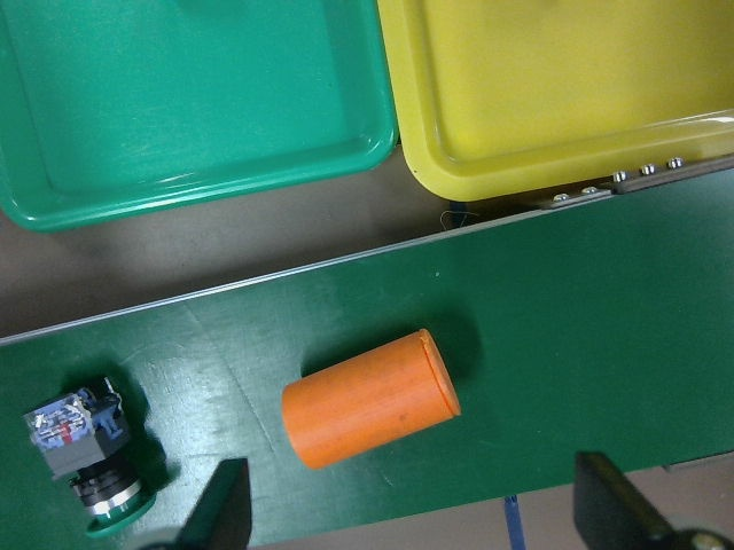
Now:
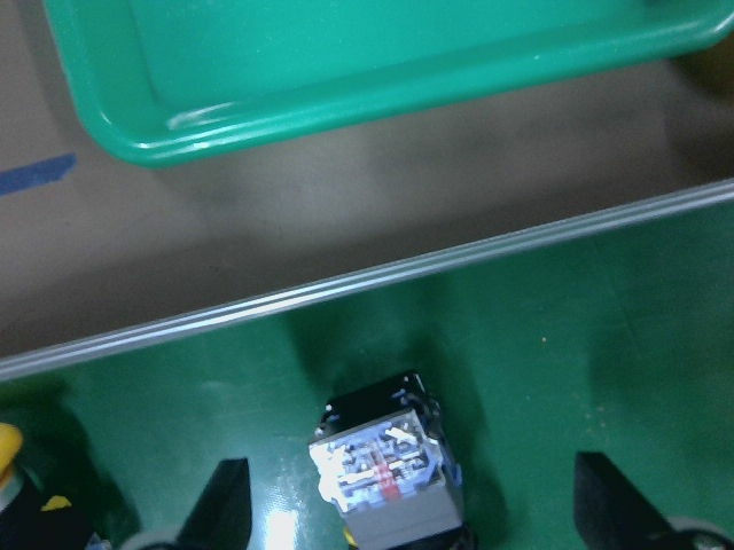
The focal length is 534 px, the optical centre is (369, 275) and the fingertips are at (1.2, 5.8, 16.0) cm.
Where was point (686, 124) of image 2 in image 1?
[379, 209]
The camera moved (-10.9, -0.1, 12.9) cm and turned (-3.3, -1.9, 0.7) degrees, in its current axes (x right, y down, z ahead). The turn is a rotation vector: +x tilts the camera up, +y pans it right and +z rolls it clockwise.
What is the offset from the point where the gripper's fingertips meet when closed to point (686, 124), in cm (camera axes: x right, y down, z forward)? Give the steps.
Match in image 1: (379, 209)
Lens distortion: small
Without the rotation = (379, 209) rotated by (3.3, 1.9, -0.7) degrees = (396, 177)
Parallax in x = 396 - 686 = -290 px
Pixels from centre = 396 - 369 = 27 px
Depth = (focal length × move right - pixels from centre × move ahead) / parallax = (534 × (-10.9) - 27 × 12.9) / (-290) = (-5820.6 - 348.3) / (-290) = -6168.9 / (-290) = 21.3 cm
Right of the camera = (x - centre x) × depth / focal length = (686 - 369) × 21.3 / 534 = 12.6 cm
Down from the camera = (y - centre y) × depth / focal length = (124 - 275) × 21.3 / 534 = -6.0 cm
Offset = (right, down, depth) - fingertips = (12.6, -6.0, 21.3) - (1.2, 5.8, 16.0) = (11.4, -11.8, 5.3) cm
Would closing now pinch that exact spot? no
